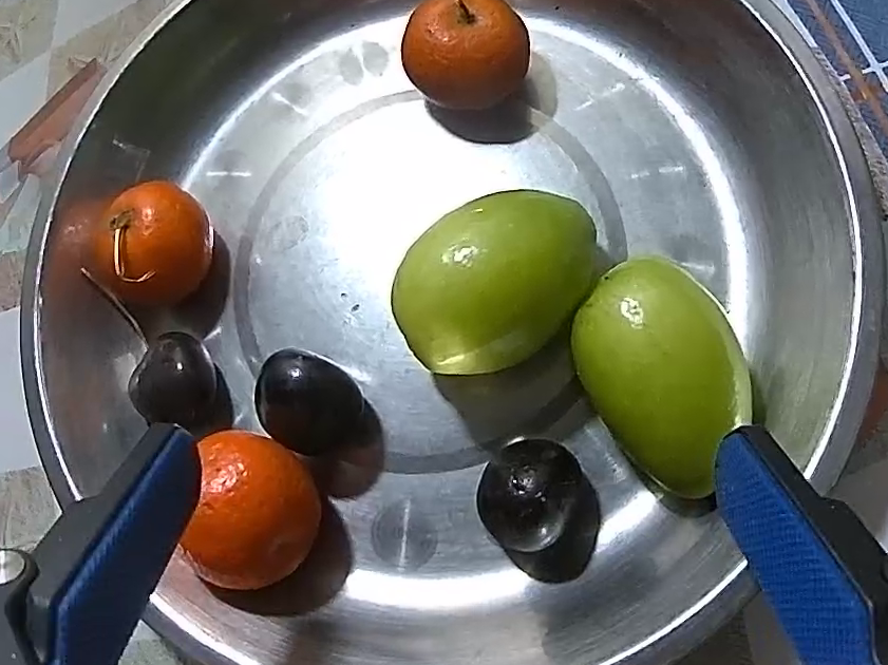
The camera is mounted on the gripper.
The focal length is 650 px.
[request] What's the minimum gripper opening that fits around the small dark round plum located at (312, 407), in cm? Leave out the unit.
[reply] 2.9
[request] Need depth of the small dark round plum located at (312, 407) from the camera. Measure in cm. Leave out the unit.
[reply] 15.0
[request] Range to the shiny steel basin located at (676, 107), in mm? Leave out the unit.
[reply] 179
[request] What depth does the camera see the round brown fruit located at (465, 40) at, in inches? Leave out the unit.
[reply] 6.7
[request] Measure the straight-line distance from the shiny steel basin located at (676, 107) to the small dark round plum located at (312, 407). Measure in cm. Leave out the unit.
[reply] 13.1
